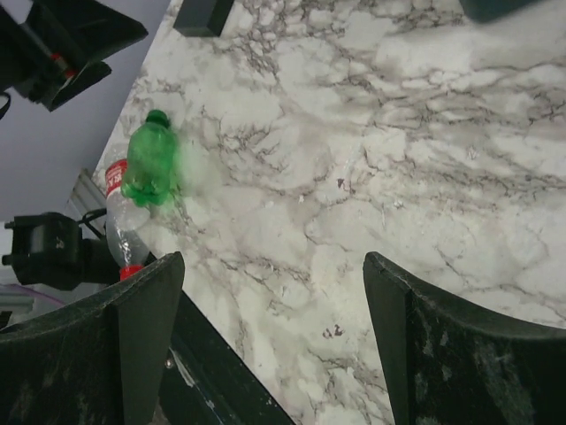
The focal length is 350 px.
How far to the side of the end effector does the green plastic bottle seen at [148, 181] lie?
(1) left by 0.173 m
(2) right by 0.173 m
Answer: (1)
What's the along-axis gap between the gripper tips and the green plastic bottle seen at [148, 181]?
(1) 0.246 m
(2) 0.161 m
(3) 0.375 m
(4) 0.574 m
Answer: (1)
